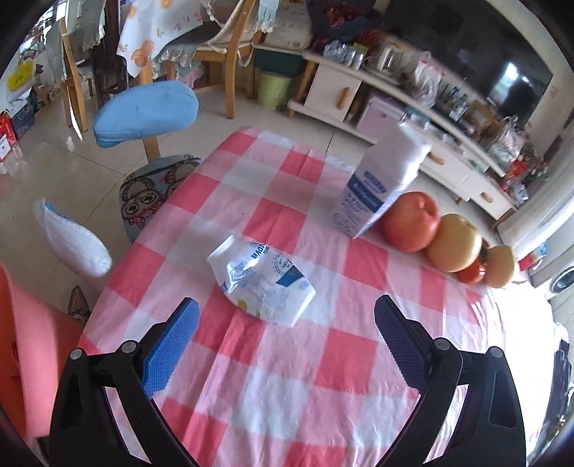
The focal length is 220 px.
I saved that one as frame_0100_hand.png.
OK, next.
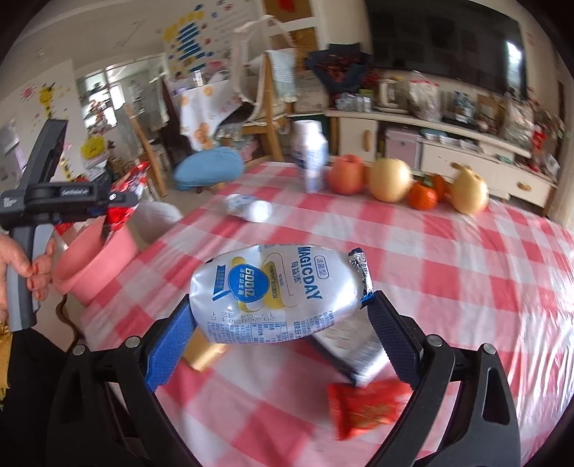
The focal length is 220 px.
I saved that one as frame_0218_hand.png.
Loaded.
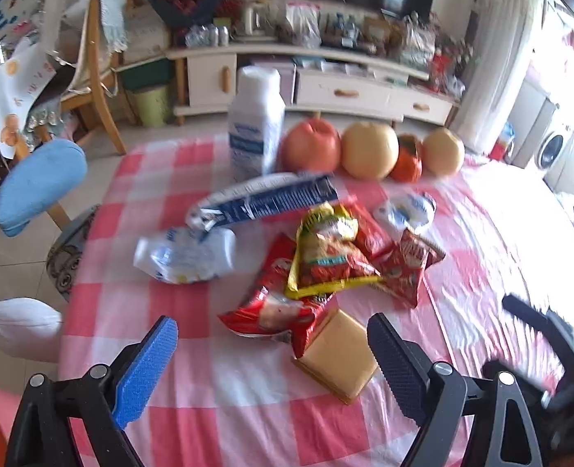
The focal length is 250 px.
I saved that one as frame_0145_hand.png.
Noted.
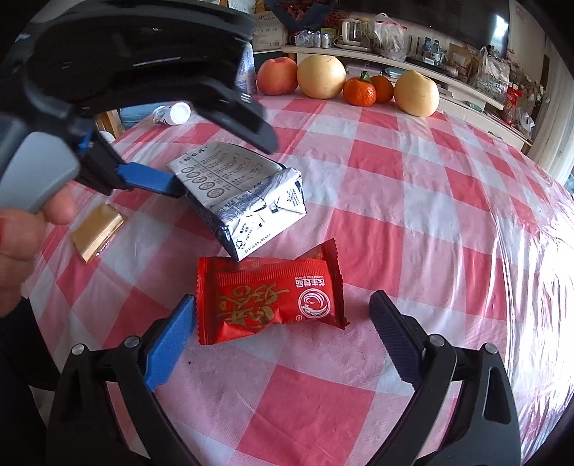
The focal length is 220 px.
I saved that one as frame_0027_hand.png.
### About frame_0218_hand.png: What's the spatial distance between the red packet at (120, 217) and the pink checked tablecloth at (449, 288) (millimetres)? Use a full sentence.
The 3D distance between the red packet at (120, 217) and the pink checked tablecloth at (449, 288) comes to 389mm.

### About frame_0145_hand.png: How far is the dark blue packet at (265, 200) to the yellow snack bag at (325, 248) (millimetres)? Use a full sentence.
The distance of the dark blue packet at (265, 200) from the yellow snack bag at (325, 248) is about 71mm.

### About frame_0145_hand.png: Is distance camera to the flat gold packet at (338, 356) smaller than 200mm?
Yes

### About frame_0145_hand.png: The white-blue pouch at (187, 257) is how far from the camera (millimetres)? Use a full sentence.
The white-blue pouch at (187, 257) appears at a camera distance of 202mm.

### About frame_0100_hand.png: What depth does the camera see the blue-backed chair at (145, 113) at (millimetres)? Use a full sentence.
The blue-backed chair at (145, 113) lies at roughly 350mm from the camera.

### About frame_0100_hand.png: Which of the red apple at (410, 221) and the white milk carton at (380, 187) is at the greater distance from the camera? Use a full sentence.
Between the red apple at (410, 221) and the white milk carton at (380, 187), the one lying at greater depth is the red apple.

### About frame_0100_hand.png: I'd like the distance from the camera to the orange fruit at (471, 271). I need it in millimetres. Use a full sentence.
From the lens, the orange fruit at (471, 271) is about 238mm away.

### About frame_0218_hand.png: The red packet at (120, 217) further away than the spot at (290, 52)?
No

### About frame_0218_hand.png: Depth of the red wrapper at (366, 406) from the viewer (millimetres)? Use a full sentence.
The red wrapper at (366, 406) lies at roughly 120mm from the camera.

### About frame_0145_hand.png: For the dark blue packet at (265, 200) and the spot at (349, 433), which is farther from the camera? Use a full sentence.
Given the dark blue packet at (265, 200) and the spot at (349, 433), the farther one from the lens is the dark blue packet at (265, 200).

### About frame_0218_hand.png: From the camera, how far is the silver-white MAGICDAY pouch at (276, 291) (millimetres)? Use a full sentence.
The distance from the camera to the silver-white MAGICDAY pouch at (276, 291) is 105mm.

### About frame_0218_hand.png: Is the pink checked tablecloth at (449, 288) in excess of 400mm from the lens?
No

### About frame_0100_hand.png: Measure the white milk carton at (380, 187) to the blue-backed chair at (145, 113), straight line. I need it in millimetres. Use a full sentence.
The vector from the white milk carton at (380, 187) to the blue-backed chair at (145, 113) has a length of 485mm.

